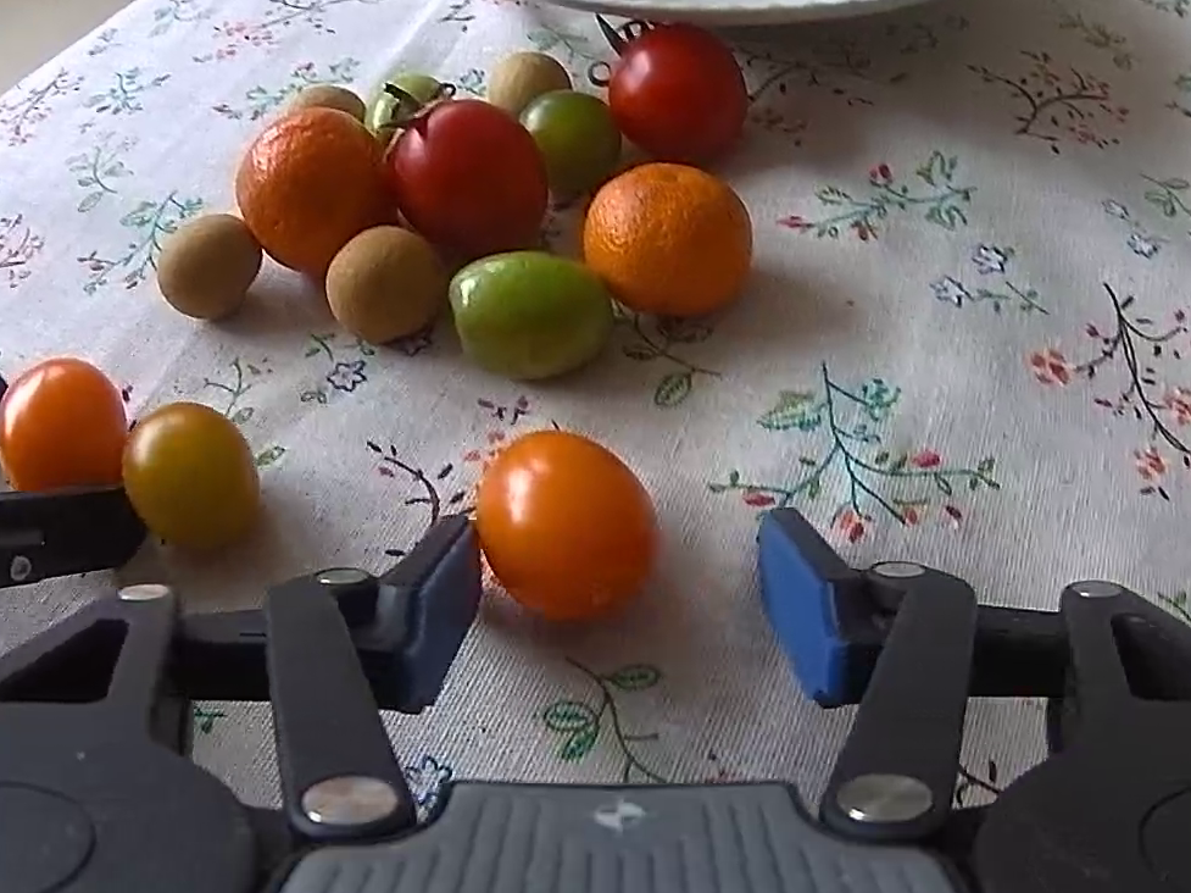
Suppose the brown fruit at (206, 268) gets towed away from the green fruit at (532, 317). Which side of the brown fruit at (206, 268) is at the back, right or left? Format: JSON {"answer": "right"}
Seen from the camera, in which direction would pushing the brown fruit at (206, 268) sideways first bring it nearer to the red tomato at (471, 179): left or right? Format: JSON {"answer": "right"}
Tearing strips off a print of this image starting at its top, which of the green fruit at (532, 317) or the red tomato at (471, 179) is torn away first? Format: JSON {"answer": "the red tomato"}
